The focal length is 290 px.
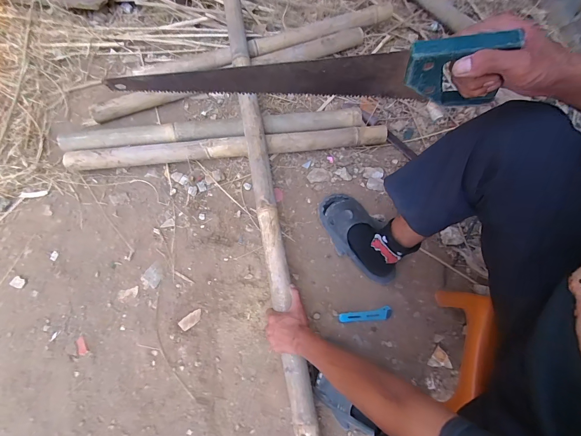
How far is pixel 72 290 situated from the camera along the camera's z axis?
780 mm

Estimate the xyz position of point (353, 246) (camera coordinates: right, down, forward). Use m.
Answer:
(0.173, 0.078, 0.798)

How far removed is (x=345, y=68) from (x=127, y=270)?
0.759m

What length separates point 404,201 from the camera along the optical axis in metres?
0.552

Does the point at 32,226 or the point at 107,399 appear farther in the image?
the point at 32,226

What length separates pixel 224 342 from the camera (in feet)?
2.426

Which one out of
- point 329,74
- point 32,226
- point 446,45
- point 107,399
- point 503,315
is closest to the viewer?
point 446,45

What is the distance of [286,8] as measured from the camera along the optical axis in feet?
3.561

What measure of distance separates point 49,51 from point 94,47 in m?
0.143

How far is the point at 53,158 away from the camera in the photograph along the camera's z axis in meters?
0.893

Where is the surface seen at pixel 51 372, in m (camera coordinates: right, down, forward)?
(-0.585, 0.379, 0.710)

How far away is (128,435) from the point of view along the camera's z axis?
2.207 ft

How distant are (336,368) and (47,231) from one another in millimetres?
869

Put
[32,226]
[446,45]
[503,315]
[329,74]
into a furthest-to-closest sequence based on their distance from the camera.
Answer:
[32,226], [503,315], [329,74], [446,45]

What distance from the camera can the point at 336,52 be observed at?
1.043 meters

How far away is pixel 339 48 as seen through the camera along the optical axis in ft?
3.384

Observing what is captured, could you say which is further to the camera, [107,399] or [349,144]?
[349,144]

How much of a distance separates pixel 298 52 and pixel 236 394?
3.450ft

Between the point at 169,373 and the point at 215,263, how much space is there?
0.944ft

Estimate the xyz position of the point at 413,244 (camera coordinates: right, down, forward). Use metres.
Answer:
(0.274, 0.059, 0.645)

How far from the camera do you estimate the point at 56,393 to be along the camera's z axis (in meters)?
0.698

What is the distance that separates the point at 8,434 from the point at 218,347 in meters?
0.507

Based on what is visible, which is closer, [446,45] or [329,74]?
[446,45]
